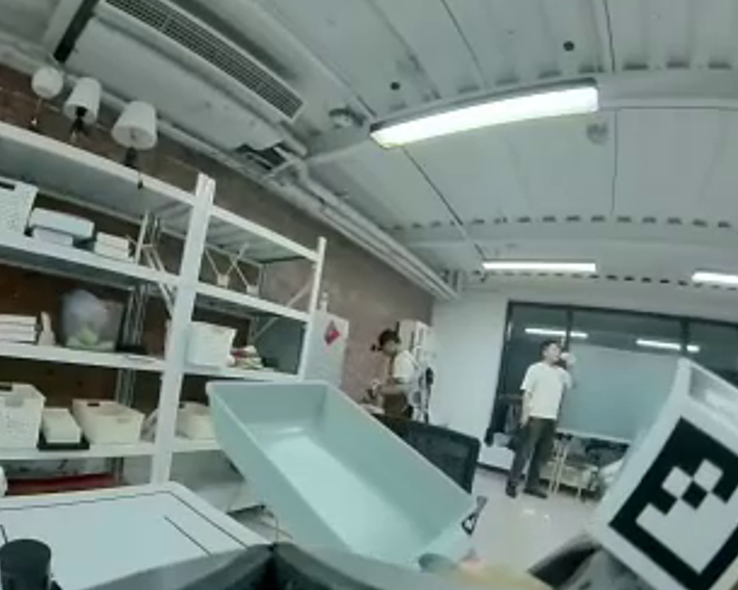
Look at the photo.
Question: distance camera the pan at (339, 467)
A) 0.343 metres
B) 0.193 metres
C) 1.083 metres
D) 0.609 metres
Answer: A

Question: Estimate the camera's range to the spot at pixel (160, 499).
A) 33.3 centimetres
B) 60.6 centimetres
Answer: B

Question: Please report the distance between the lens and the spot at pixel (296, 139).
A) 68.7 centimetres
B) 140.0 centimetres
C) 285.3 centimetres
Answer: C

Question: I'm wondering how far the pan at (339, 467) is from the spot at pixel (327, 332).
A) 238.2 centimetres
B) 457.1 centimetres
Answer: A

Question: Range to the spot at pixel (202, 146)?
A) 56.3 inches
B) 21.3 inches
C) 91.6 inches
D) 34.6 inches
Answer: C

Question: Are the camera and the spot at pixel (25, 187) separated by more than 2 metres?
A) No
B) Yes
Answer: A

